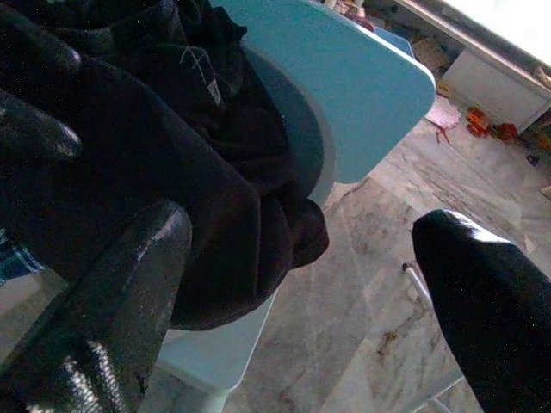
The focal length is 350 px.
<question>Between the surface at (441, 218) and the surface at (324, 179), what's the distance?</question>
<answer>7.7 inches</answer>
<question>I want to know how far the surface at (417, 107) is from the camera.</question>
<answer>16.2 inches</answer>
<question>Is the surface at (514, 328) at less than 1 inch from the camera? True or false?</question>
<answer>false</answer>
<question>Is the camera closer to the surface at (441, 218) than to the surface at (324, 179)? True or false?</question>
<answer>true</answer>
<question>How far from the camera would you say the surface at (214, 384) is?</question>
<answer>17.1 inches</answer>
